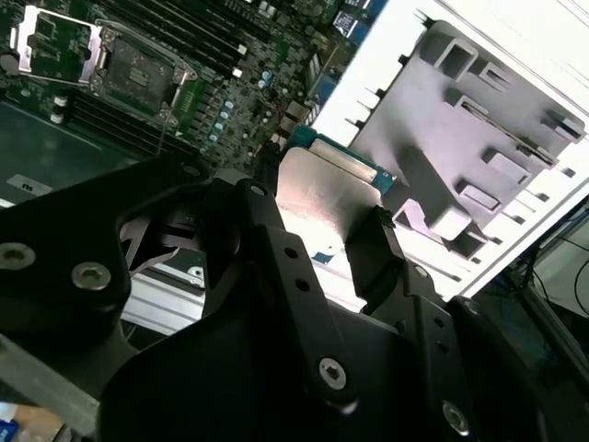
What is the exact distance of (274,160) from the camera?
134mm

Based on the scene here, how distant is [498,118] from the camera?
40.2cm

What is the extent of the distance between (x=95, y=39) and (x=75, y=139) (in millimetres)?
110

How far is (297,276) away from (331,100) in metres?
0.18

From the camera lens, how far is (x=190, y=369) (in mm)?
60

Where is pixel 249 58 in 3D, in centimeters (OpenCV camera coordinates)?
(-4.2, -15.6, 35.4)

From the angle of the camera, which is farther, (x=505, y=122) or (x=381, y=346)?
(x=505, y=122)

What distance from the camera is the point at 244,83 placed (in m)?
0.37

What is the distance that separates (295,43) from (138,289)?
40.3cm

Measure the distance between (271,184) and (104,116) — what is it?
344 millimetres

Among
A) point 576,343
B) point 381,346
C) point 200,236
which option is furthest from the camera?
point 576,343

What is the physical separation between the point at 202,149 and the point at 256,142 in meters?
0.06

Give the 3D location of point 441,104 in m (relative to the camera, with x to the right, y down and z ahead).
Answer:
(0.162, -0.125, 0.396)

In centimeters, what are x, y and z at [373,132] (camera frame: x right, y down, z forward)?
(9.1, -9.9, 41.5)

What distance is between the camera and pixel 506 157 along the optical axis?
0.41 m

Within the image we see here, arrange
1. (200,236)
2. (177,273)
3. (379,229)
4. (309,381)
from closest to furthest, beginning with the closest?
(309,381) → (200,236) → (379,229) → (177,273)

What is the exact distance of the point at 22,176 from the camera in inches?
12.41

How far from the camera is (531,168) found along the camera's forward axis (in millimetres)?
433

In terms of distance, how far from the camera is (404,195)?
1.389 ft

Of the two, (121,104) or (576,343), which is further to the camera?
(576,343)

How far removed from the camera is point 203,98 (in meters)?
0.37

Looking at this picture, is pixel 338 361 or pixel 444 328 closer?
pixel 338 361

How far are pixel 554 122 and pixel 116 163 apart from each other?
0.48m
